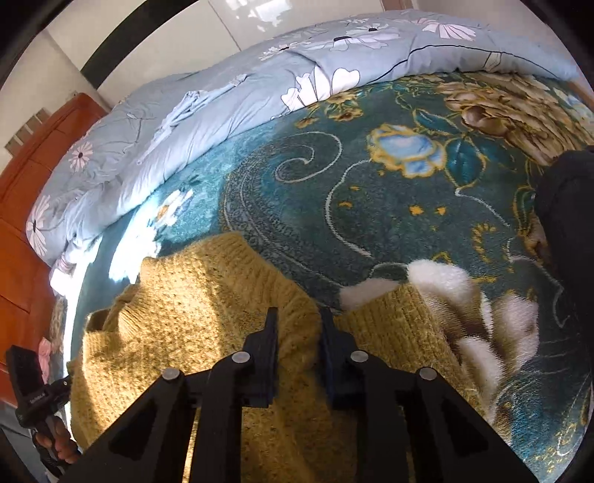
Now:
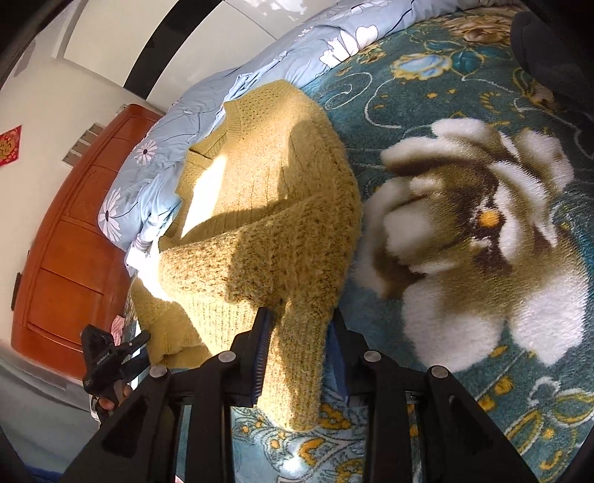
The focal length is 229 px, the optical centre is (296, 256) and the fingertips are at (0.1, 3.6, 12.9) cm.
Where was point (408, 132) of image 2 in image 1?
[379, 268]
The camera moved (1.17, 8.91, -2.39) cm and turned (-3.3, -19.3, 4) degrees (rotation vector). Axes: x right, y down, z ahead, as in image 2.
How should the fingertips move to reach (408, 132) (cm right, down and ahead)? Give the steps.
In image 1: (379, 268)
Lens distortion: too large to triangulate
Estimated depth: about 14.0 cm
Right of the camera: about 8.6 cm
Down from the camera: about -9.5 cm
Offset = (right, down, depth) - fingertips = (8.6, -9.5, 14.0) - (0.1, 3.6, 12.9) = (8.5, -13.1, 1.1) cm
Would closing now pinch that exact spot? no
